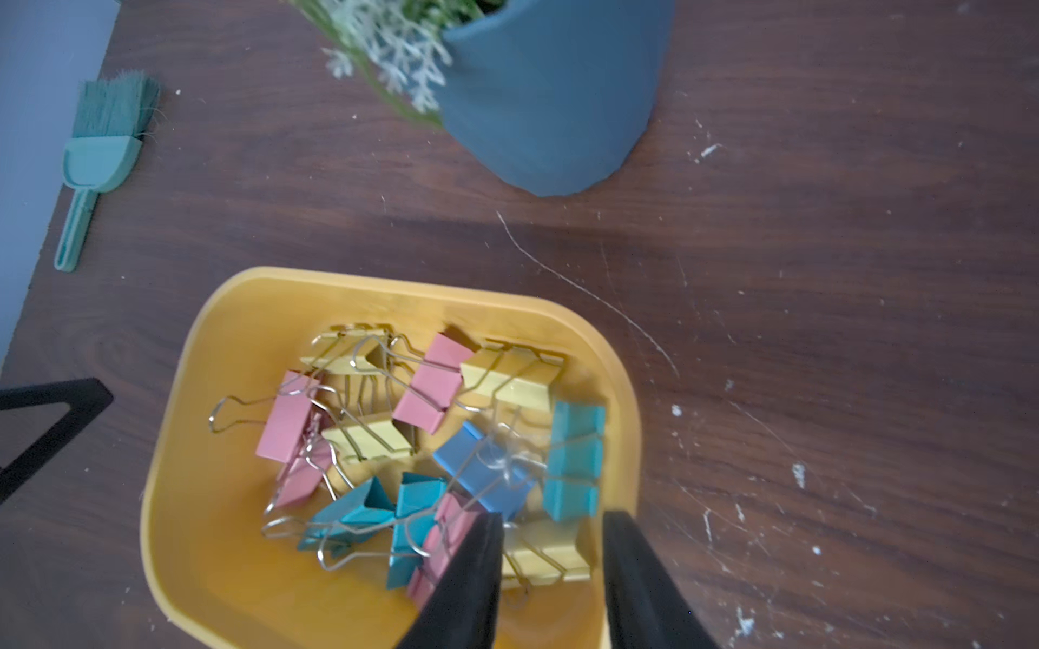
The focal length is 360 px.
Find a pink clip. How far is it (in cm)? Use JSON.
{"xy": [438, 384], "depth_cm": 21.2}
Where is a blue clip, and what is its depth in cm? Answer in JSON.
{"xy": [503, 496], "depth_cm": 19.0}
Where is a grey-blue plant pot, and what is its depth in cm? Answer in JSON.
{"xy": [546, 95], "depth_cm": 12.7}
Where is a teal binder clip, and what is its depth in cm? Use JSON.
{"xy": [423, 490], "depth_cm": 20.2}
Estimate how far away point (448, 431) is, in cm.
21.8
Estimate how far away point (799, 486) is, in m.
0.165
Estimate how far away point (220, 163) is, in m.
0.330
